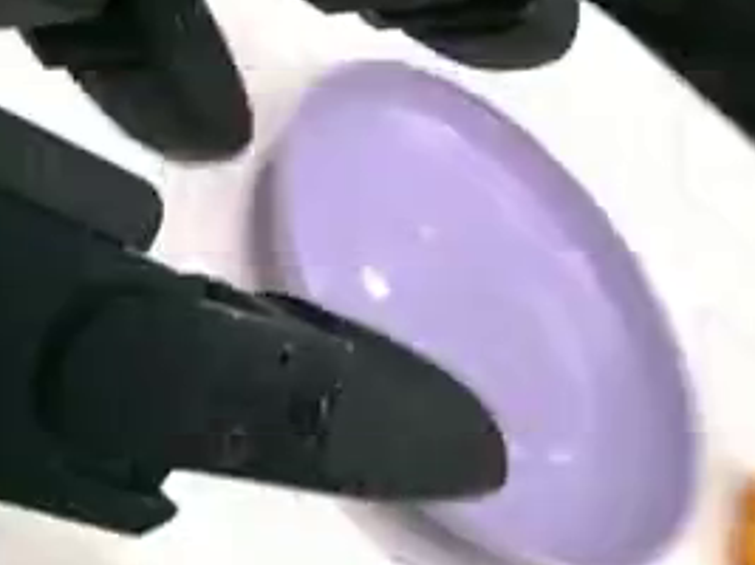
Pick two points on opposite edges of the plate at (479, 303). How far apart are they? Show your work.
Physical size ~ 19.5 cm
Edge pixels: (326, 74), (647, 564)
Size in the image = sqrt((647 - 326)**2 + (564 - 74)**2) = 586 px
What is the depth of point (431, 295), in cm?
40.0
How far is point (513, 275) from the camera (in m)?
0.438
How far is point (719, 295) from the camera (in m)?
0.573
